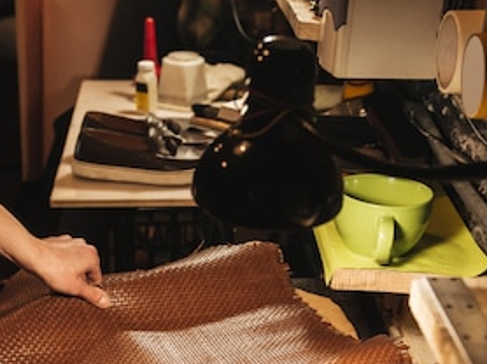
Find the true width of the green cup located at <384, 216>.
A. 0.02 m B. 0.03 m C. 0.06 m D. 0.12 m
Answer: D
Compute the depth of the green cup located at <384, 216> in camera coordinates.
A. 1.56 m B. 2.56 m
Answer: A
